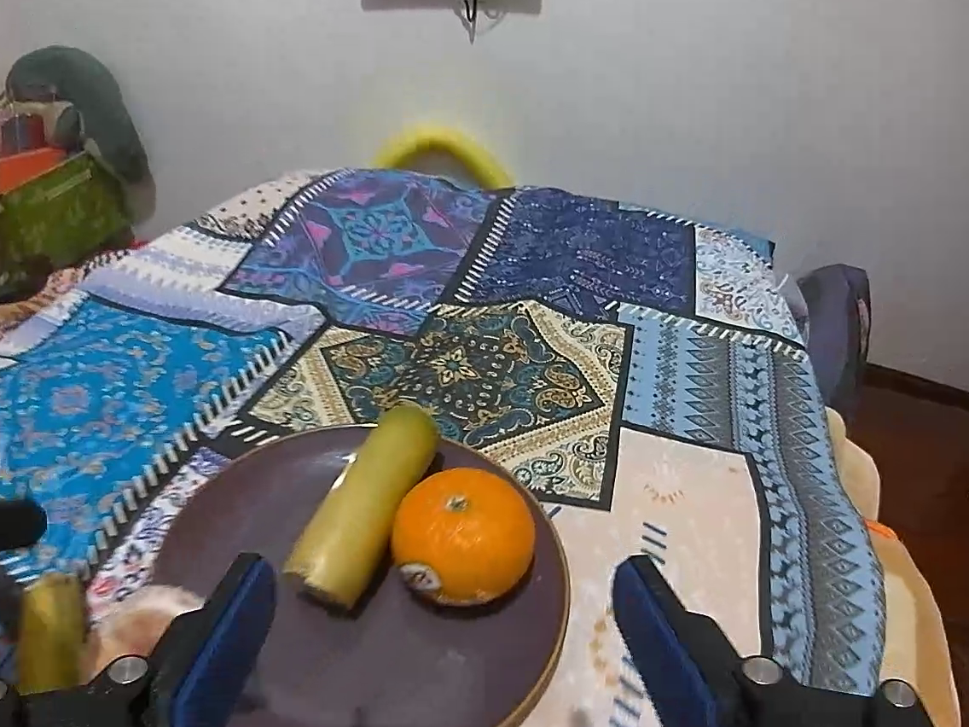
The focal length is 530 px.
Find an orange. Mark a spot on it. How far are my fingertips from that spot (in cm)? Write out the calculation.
Where the fingertips would meet: at (445, 576), depth ≈ 12.9 cm
Orange: at (463, 536), depth ≈ 21.1 cm
Ahead = object depth − fingertip depth = 21.1 − 12.9 = 8.2 cm
Right of the fingertips ≈ 0.8 cm
Down from the fingertips ≈ 0.6 cm
Total distance = √(ahead² + right² + down²) = √(8.2² + 0.8² + 0.6²) = 8.3 cm
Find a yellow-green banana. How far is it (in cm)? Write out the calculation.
Pixel: (363, 506)
Edge pixels: (334, 483), (394, 518)
Apparent size = √((394 − 334)² + (518 − 483)²) = 69 px
Physical size ≈ 3.3 cm
Distance from the camera = focal length × physical size / apparent size = 530 × 3.3 / 69 = 25.3 cm
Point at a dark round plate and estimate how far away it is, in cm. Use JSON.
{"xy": [456, 675], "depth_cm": 20.6}
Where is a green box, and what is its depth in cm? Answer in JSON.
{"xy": [29, 224], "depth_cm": 100.0}
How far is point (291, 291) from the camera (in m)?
0.426
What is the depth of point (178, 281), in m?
0.447
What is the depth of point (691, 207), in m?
1.130
